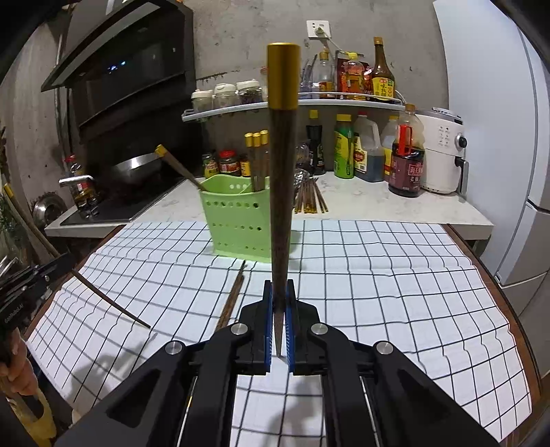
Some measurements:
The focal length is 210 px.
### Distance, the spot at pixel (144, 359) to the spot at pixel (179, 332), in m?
0.067 metres

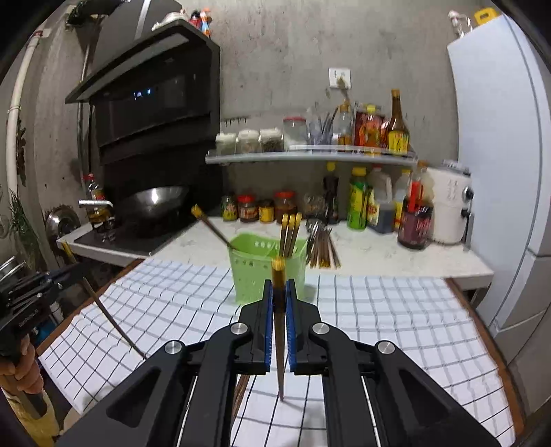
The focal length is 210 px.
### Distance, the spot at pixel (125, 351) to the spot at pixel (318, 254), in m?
0.551 metres

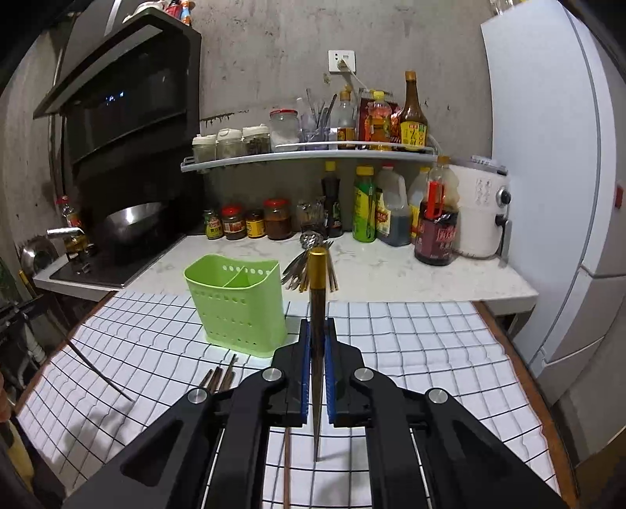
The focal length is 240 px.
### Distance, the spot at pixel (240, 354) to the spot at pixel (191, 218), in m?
0.706 metres

